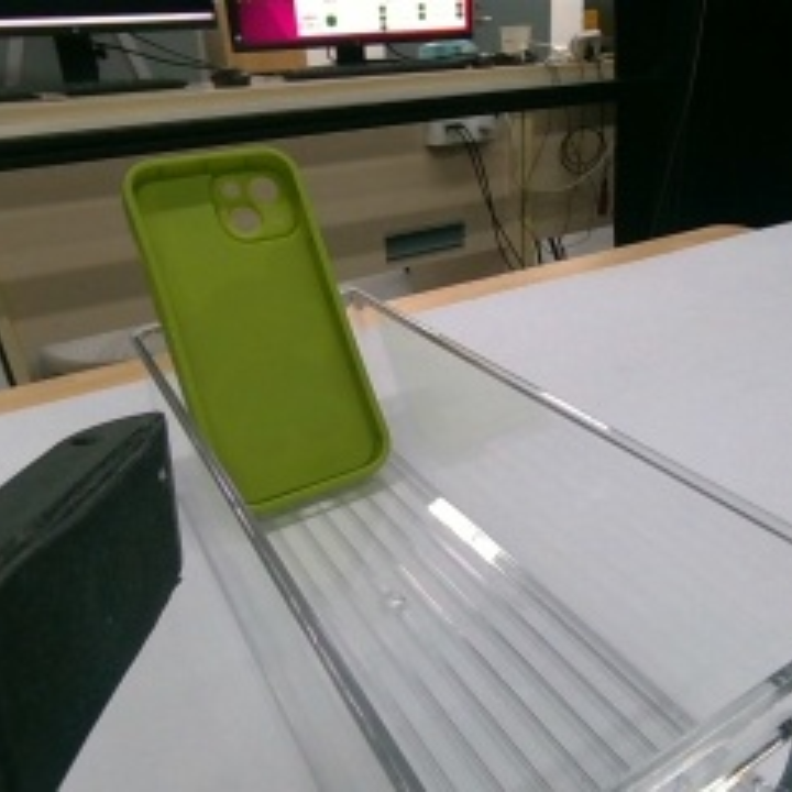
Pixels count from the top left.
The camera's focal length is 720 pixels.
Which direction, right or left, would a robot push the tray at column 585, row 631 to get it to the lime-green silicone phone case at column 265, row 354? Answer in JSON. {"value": "left"}
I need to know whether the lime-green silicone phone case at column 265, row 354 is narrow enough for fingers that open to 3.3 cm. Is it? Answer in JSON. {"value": false}
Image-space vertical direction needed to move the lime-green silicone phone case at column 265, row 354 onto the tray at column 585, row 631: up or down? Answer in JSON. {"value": "down"}
